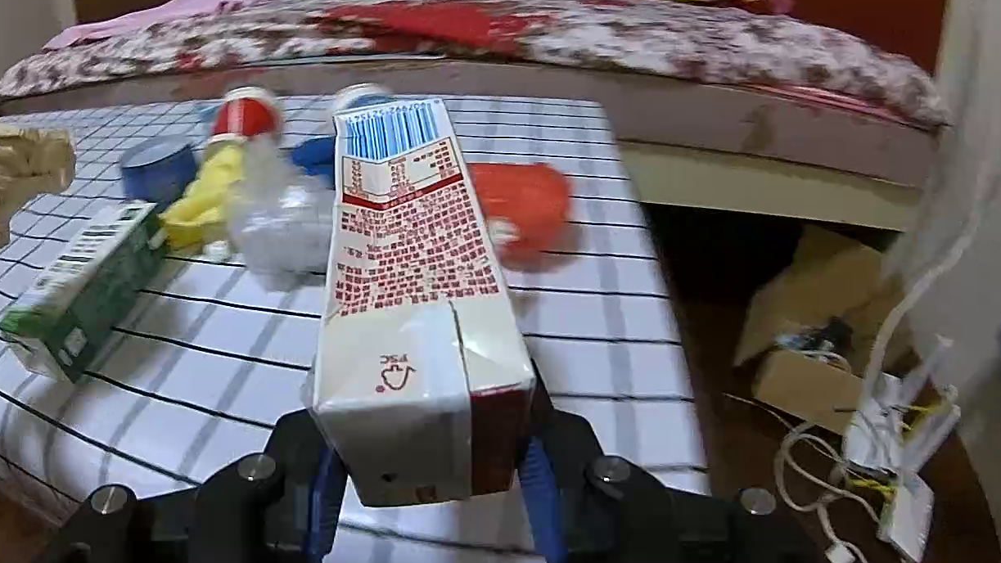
[request] What's the 3D distance the red-and-white carton near x=421, y=391 to the cardboard box near x=835, y=276?
[reply] About 101.1 cm.
[request] In the real world, how wide is the red-and-white carton near x=421, y=391?
[reply] About 3.5 cm.
[request] Tell me the distance from the viewpoint to the red-and-white carton near x=421, y=391.
[reply] About 7.8 cm.
